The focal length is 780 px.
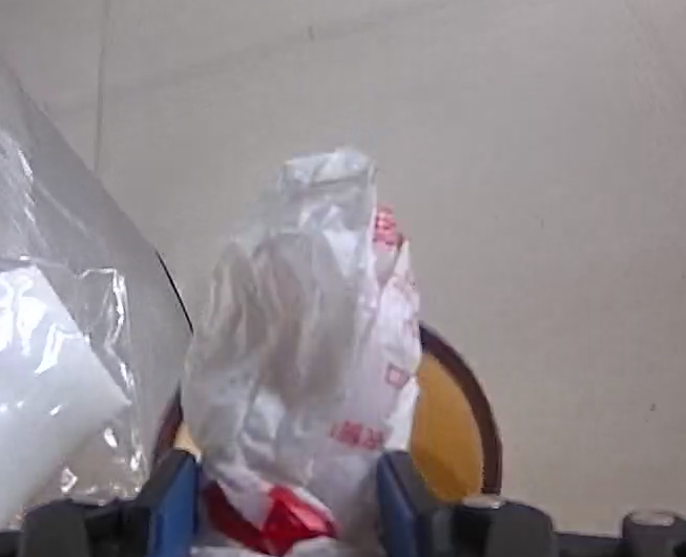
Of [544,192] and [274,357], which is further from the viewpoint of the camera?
[544,192]

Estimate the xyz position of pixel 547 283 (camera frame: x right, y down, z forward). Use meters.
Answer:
(0.225, 0.006, 0.840)

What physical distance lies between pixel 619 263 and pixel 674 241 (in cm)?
7.3

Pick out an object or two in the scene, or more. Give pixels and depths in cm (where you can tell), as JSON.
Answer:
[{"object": "crumpled white plastic bag", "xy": [309, 346], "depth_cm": 12.8}, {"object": "round wooden seat", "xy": [461, 399]}]

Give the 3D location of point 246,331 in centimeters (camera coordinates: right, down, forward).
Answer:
(-1.6, 0.9, 13.2)

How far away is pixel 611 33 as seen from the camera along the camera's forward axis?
988 millimetres

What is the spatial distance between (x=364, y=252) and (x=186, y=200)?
0.90 m

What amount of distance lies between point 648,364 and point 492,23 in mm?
532

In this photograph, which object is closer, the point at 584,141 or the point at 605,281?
the point at 605,281

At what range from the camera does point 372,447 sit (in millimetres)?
126

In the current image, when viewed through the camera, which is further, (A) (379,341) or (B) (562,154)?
(B) (562,154)

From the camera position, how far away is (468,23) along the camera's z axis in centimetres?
104.9

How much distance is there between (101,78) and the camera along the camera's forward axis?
3.818ft

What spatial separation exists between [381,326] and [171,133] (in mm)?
992

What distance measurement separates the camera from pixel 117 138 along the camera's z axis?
1.09 m

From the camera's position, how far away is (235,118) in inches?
41.52

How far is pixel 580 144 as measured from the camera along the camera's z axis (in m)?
0.92

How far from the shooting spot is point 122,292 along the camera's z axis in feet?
2.32
